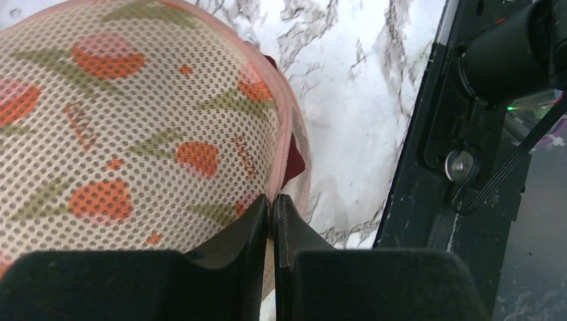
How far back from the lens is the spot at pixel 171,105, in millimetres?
Roughly 135 mm
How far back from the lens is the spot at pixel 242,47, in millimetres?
Roughly 148 mm
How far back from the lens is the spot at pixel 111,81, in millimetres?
Roughly 127 mm
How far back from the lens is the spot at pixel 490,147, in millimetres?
Roughly 252 mm
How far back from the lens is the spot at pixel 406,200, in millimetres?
Roughly 232 mm
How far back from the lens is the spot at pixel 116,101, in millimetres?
Roughly 128 mm
